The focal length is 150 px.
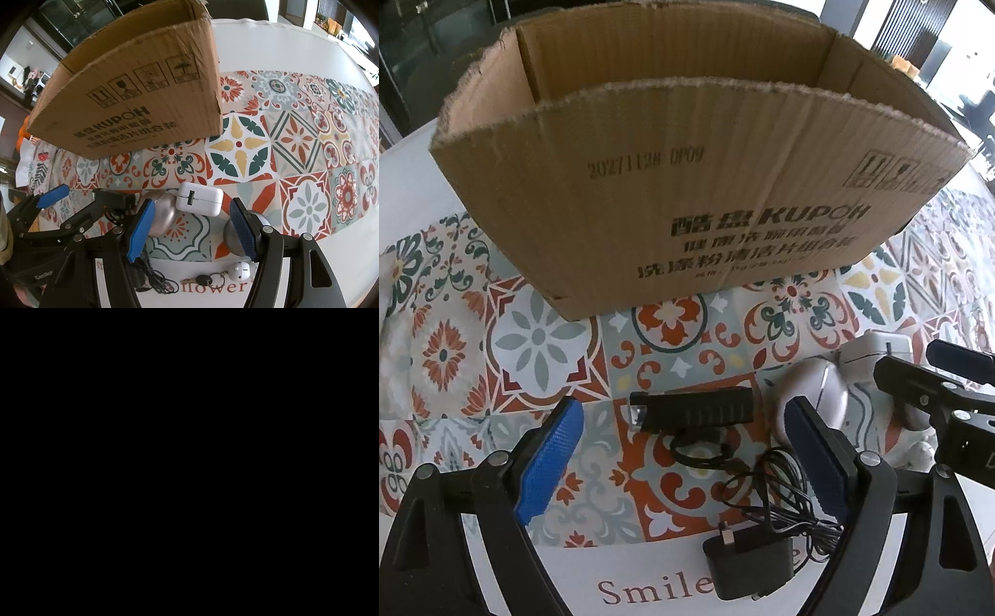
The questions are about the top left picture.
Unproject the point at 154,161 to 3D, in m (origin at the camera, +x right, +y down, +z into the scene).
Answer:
(-0.053, -0.003, 0.202)

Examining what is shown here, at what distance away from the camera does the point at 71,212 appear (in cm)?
22.2

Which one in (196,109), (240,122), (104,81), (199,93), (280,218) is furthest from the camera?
(240,122)

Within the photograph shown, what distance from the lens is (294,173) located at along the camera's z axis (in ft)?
0.51

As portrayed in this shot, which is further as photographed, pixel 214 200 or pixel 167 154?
pixel 167 154

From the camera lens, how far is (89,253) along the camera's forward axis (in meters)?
0.05

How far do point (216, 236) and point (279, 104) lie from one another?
209 mm

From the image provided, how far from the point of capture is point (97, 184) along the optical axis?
0.22m

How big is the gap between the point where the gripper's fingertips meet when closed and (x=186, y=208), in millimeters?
11

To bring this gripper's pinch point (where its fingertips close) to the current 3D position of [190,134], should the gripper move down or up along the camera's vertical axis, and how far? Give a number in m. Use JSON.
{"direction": "up", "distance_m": 0.071}

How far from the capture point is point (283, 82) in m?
0.19

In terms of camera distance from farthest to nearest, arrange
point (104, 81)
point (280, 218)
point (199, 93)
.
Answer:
point (280, 218)
point (199, 93)
point (104, 81)

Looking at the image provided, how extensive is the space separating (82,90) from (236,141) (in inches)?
7.01

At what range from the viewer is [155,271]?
150 millimetres

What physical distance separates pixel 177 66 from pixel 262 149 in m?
0.15

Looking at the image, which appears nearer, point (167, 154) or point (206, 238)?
point (206, 238)

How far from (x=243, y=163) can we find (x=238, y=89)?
0.397ft

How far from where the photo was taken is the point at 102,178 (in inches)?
8.61

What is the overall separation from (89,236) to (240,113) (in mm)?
336

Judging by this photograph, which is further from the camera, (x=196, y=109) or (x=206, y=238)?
(x=206, y=238)

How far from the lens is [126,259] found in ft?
0.18

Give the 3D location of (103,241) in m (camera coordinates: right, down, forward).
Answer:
(-0.048, 0.043, 0.061)

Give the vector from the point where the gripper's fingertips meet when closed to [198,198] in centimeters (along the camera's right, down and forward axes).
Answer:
(0.5, -0.4, 0.4)

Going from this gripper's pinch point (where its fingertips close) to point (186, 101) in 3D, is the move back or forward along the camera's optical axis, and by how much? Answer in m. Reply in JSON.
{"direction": "back", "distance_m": 0.019}

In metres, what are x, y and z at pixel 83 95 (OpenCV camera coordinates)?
(-0.081, -0.051, 0.077)

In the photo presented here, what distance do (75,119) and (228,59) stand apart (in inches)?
10.75

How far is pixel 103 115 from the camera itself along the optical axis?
109 millimetres
